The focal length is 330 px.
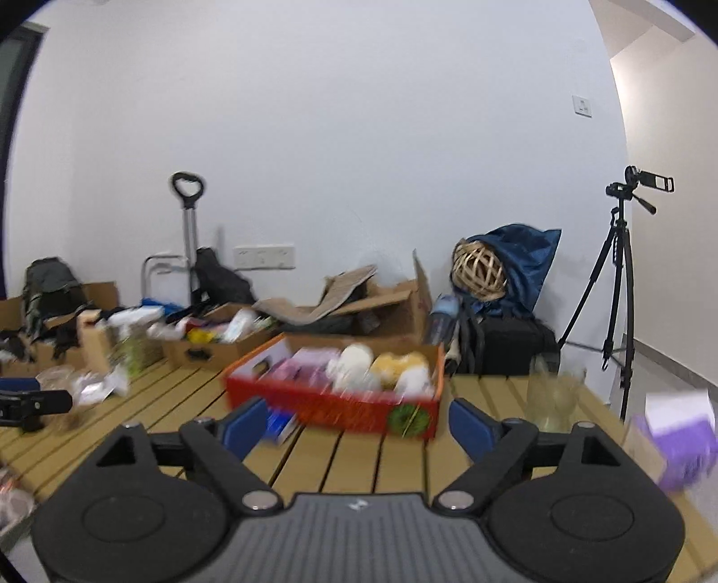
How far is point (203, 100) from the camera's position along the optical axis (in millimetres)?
1097

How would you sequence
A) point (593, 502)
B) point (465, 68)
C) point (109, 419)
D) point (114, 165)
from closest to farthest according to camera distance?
point (593, 502) → point (109, 419) → point (465, 68) → point (114, 165)

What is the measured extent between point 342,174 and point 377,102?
32.0 cm

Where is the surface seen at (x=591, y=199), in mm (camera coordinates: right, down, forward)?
(906, -489, 1011)

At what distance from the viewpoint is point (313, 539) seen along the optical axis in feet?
0.15

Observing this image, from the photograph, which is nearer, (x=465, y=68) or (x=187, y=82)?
(x=465, y=68)

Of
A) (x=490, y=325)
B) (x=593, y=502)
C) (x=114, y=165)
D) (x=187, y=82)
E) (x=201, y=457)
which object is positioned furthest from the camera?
(x=114, y=165)

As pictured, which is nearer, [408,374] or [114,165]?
[408,374]

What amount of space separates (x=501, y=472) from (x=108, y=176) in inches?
75.30

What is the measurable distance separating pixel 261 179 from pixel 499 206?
0.90 metres

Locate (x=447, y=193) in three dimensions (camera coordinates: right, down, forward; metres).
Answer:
(0.309, -0.464, 1.096)

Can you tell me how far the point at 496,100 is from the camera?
0.98 metres

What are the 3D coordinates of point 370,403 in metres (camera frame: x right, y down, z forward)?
(0.014, 0.105, 0.433)

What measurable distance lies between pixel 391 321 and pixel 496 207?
63.5 centimetres

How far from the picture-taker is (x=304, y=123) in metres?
1.09

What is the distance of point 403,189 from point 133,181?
125.6cm

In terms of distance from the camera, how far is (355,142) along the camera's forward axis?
109.3cm

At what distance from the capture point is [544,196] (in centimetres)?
104.4

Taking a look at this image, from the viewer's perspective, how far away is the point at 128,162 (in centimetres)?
119.2

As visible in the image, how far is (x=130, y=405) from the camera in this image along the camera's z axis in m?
0.49

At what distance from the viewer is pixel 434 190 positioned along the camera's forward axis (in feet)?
3.61

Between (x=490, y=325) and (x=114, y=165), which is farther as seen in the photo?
(x=114, y=165)

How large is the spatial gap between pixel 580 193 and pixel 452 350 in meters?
0.90
